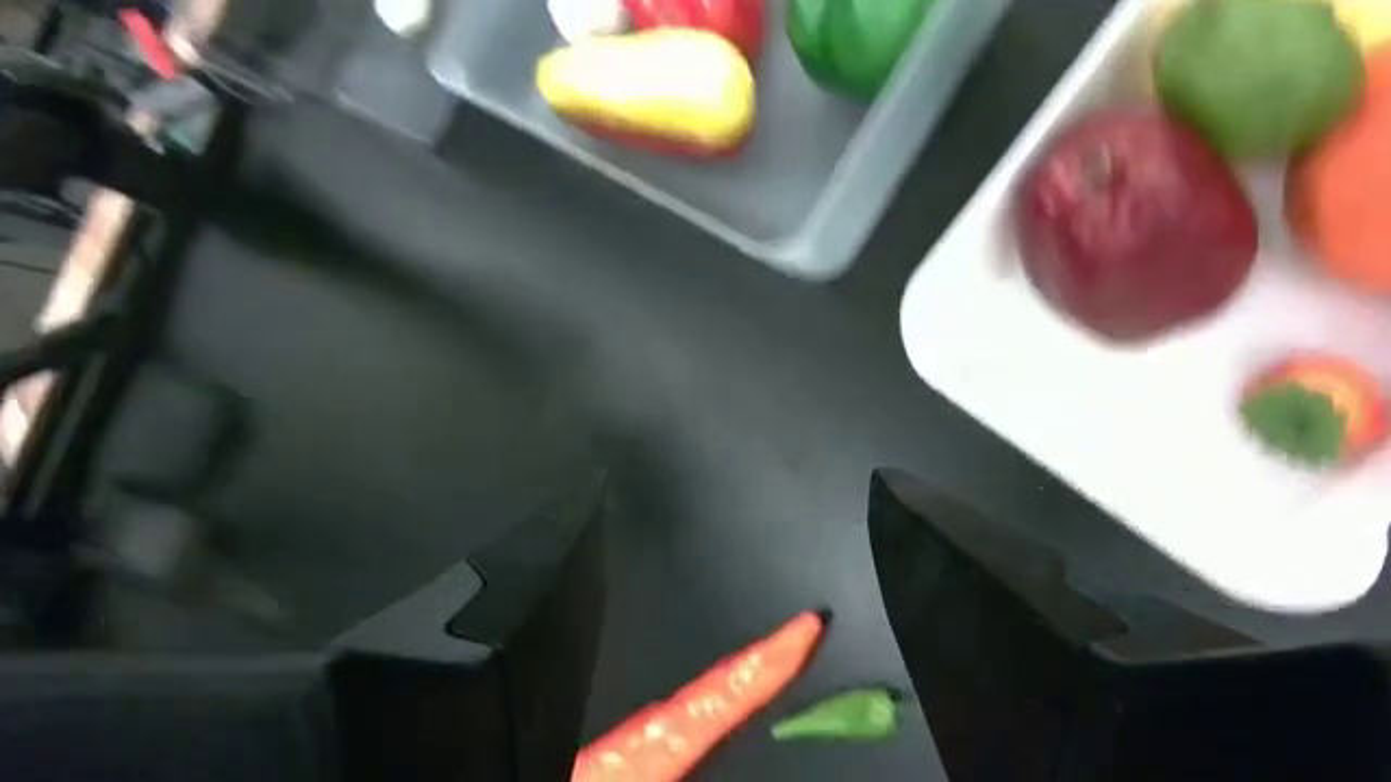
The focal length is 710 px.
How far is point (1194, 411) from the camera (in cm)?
24.8
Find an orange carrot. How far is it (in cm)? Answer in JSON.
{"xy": [659, 741], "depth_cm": 31.1}
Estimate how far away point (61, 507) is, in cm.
65.0
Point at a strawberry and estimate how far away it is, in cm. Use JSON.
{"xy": [1311, 400], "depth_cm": 21.6}
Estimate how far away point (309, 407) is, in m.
0.50
